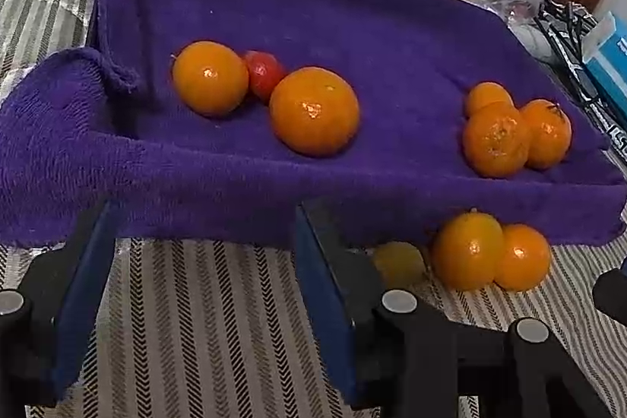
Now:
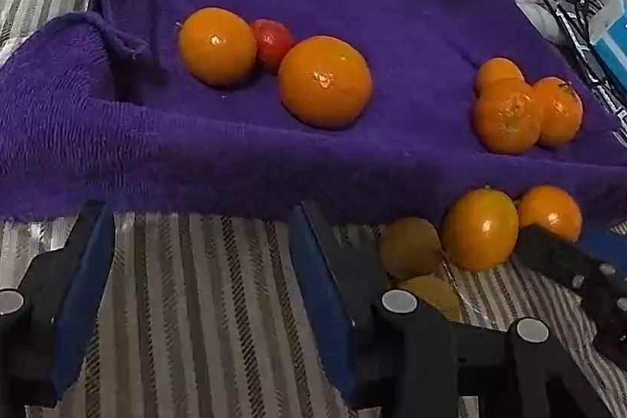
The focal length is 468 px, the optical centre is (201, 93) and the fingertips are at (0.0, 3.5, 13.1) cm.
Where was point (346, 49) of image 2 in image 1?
[335, 80]
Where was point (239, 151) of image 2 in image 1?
[230, 180]
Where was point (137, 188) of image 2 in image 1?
[134, 216]
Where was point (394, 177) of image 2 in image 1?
[382, 202]
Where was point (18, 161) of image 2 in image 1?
[20, 189]
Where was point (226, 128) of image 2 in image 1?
[218, 158]
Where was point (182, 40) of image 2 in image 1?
[176, 73]
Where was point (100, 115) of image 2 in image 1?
[98, 147]
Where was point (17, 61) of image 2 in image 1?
[19, 95]
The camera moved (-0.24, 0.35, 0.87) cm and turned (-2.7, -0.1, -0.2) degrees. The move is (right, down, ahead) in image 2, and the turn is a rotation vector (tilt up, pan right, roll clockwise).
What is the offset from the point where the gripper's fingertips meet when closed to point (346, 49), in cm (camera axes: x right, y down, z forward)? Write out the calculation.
In image 1: (335, 80)
Lens distortion: too large to triangulate
Depth by eye ≈ 19.5 cm
Right of the camera ≈ 6.3 cm
Down from the camera ≈ -1.9 cm
Offset = (right, down, depth) - fingertips = (6.3, -1.9, 19.5) - (0.0, 3.5, 13.1) = (6.3, -5.4, 6.4) cm
Would the fingertips close on that exact spot? no
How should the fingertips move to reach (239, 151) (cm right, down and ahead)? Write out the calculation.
In image 1: (230, 180)
Lens distortion: too large to triangulate
Depth by eye ≈ 14.3 cm
Right of the camera = (x - centre x) * depth / focal length = (239 - 201) * 14.3 / 468 = 1.2 cm
Down from the camera = (y - centre y) * depth / focal length = (151 - 93) * 14.3 / 468 = 1.8 cm
Offset = (right, down, depth) - fingertips = (1.2, 1.8, 14.3) - (0.0, 3.5, 13.1) = (1.2, -1.7, 1.2) cm
Would the fingertips close on that exact spot? no
